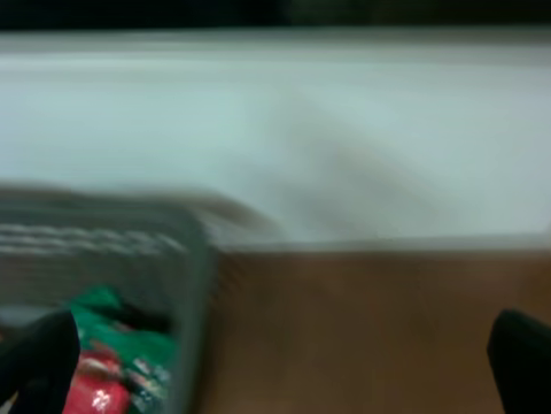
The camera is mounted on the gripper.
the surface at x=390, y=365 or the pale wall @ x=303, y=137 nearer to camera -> Out of the surface at x=390, y=365 and the pale wall @ x=303, y=137, closest to the camera is the pale wall @ x=303, y=137.
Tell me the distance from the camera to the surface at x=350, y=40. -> The surface at x=350, y=40 lies at roughly 39.2 centimeters from the camera.
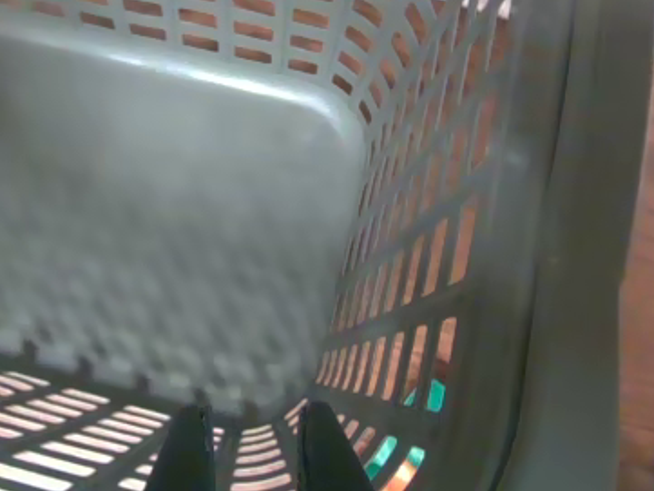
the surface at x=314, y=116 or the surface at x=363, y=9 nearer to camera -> Out of the surface at x=314, y=116 and the surface at x=363, y=9, closest to the camera is the surface at x=363, y=9.
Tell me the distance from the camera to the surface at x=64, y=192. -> The surface at x=64, y=192 lies at roughly 36.6 centimeters from the camera.
